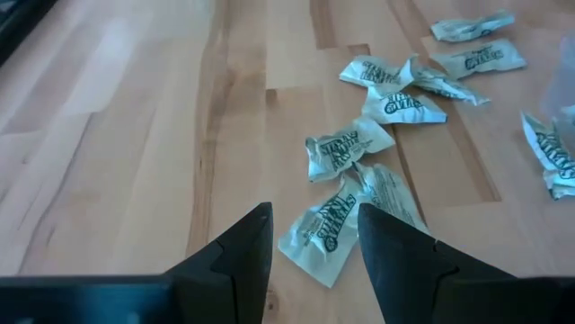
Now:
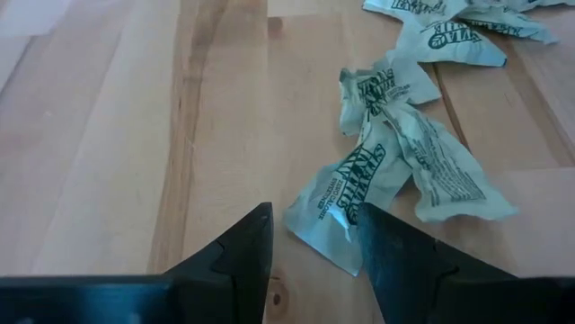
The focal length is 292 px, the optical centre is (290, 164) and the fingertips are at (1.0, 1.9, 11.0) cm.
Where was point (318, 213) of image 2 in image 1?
[303, 241]
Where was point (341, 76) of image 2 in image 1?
[306, 143]
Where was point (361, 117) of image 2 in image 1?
[327, 170]
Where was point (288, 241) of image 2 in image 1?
[281, 260]
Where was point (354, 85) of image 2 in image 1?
[317, 147]
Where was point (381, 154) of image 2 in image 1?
[352, 202]
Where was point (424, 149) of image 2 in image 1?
[378, 193]
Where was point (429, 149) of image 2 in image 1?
[383, 193]
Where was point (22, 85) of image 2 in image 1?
[85, 153]
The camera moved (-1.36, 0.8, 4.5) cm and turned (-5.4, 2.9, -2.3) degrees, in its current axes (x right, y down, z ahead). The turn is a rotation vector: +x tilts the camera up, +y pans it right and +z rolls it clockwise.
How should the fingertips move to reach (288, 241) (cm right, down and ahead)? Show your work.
Match in image 1: (281, 260)
Lens distortion: small
Without the rotation = (281, 260) rotated by (5.4, -2.9, 2.3) degrees = (263, 230)
Disparity in x = 263 - 288 = -25 px
Pixels from centre = 263 - 290 = -27 px
Depth = (focal length × move right - pixels from centre × move ahead) / disparity = (292 × (-1.36) - (-27) × 4.5) / (-25) = (-397.12 - (-121.5)) / (-25) = -275.62 / (-25) = 11.0 cm
Right of the camera = (x - centre x) × depth / focal length = (288 - 290) × 11.0 / 292 = -0.1 cm
Down from the camera = (y - centre y) × depth / focal length = (241 - 164) × 11.0 / 292 = 2.9 cm
Offset = (right, down, depth) - fingertips = (-0.1, 2.9, 11.0) - (1.0, 1.9, 11.0) = (-1.1, 1.0, 0.0) cm
Would the fingertips close on that exact spot? yes
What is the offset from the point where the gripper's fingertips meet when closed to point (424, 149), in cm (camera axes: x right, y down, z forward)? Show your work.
Match in image 1: (378, 193)
Lens distortion: small
Without the rotation = (378, 193) rotated by (5.4, -2.9, 2.3) degrees = (361, 168)
Disparity in x = 361 - 424 = -63 px
Pixels from centre = 361 - 290 = 71 px
Depth = (focal length × move right - pixels from centre × move ahead) / disparity = (292 × (-1.36) - 71 × 4.5) / (-63) = (-397.12 - 319.5) / (-63) = -716.62 / (-63) = 11.4 cm
Right of the camera = (x - centre x) × depth / focal length = (424 - 290) × 11.4 / 292 = 5.2 cm
Down from the camera = (y - centre y) × depth / focal length = (149 - 164) × 11.4 / 292 = -0.6 cm
Offset = (right, down, depth) - fingertips = (5.2, -0.6, 11.4) - (1.0, 1.9, 11.0) = (4.2, -2.5, 0.4) cm
Would the fingertips close on that exact spot? no
